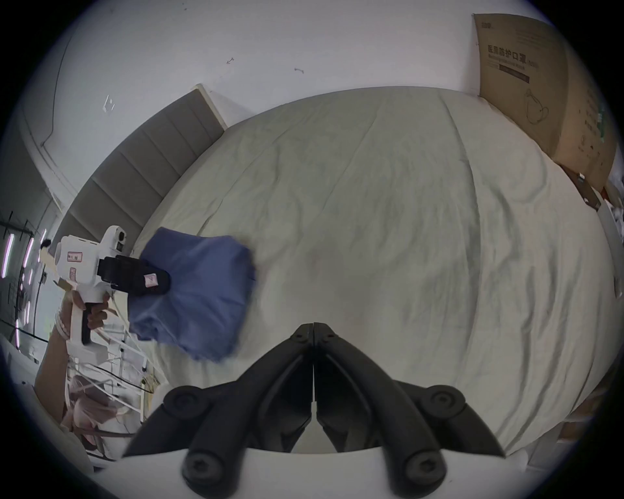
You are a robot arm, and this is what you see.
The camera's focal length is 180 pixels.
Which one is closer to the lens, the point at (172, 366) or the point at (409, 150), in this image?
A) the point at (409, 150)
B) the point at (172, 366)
B) the point at (172, 366)
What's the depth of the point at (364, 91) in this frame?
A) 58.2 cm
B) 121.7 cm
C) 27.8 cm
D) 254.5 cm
A) 58.2 cm
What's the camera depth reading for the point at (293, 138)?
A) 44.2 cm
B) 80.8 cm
A) 44.2 cm
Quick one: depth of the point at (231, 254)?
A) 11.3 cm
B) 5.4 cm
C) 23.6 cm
C) 23.6 cm
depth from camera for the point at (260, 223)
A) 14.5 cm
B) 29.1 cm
B) 29.1 cm
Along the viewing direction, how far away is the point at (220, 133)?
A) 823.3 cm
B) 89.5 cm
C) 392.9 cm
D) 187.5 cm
B) 89.5 cm
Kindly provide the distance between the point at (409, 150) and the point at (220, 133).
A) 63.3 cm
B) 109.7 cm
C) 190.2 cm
B) 109.7 cm
